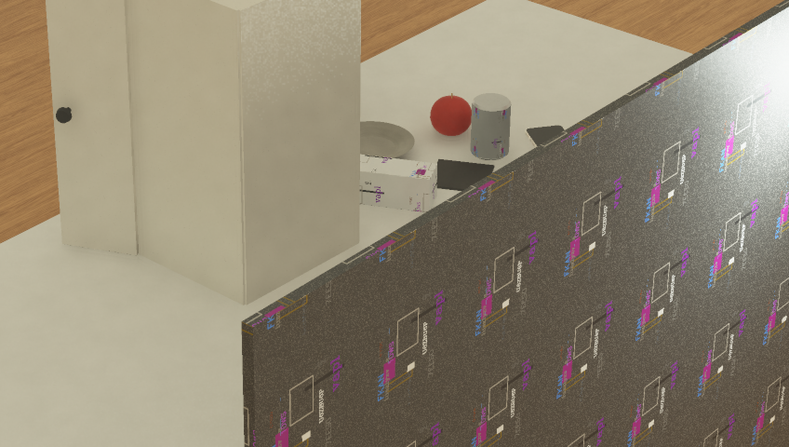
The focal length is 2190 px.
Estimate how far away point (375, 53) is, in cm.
603.4
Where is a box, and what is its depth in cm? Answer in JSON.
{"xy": [397, 182], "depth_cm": 396.6}
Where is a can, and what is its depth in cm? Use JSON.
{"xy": [490, 126], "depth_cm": 412.5}
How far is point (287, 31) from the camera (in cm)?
353.5
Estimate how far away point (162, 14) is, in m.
3.55
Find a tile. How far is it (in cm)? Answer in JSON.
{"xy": [461, 174], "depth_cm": 410.3}
